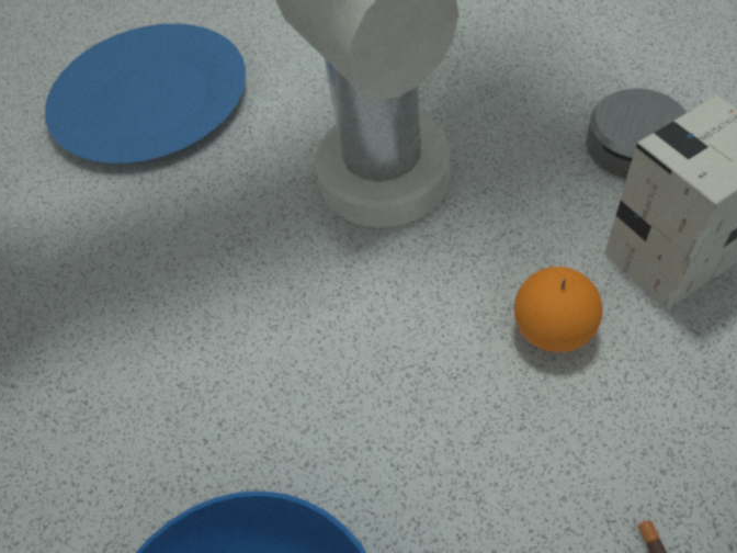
Input: Give me the depth of the plate at (145, 93). (in mm) Just the number.
Output: 746
Input: is the can at (626, 125) more distant from the lens than point (212, 501)
True or false?
Output: true
Input: From where this photo was taken, how far away is the box at (694, 199) (mm)? Just the number.
Output: 459
Input: Depth reading at point (376, 171) (mm)? Just the number.
Output: 596
Input: Roughly how far is the box at (694, 199) from the can at (626, 125) in the actual scene (mm)? Just the number.
Output: 176
Input: Seen from the camera, which is farther off, point (385, 210) or point (177, 72)?
Output: point (177, 72)
Input: Please tell me the depth of point (647, 44) as seen from the camera. (in mm) Just the number.
Output: 721
Input: What distance is point (66, 507) from the camera at (mm)? Just the number.
Output: 511
